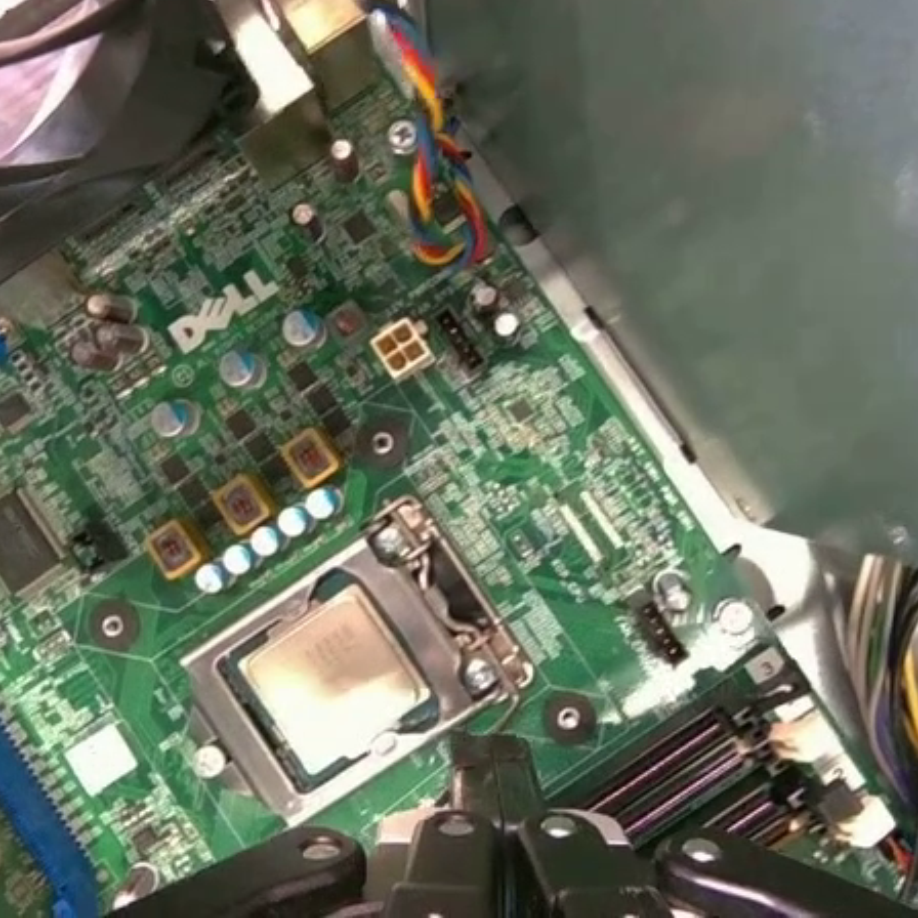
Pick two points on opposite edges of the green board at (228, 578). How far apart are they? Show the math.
Actual size ≈ 15.7 cm
Endpoints: (16, 731), (570, 333)
Size in the image = √((570 - 16)² + (731 - 333)²) = 682 px
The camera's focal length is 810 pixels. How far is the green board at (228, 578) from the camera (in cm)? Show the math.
Distance from the camera = focal length · actual size / size in the image = 810 · 15.7 / 682 = 18.6 cm
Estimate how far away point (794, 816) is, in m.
0.172
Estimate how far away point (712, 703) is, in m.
0.181
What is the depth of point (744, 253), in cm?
10.6
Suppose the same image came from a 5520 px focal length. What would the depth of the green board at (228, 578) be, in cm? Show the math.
Distance from the camera = focal length · actual size / size in the image = 5520 · 15.7 / 682 = 127.1 cm
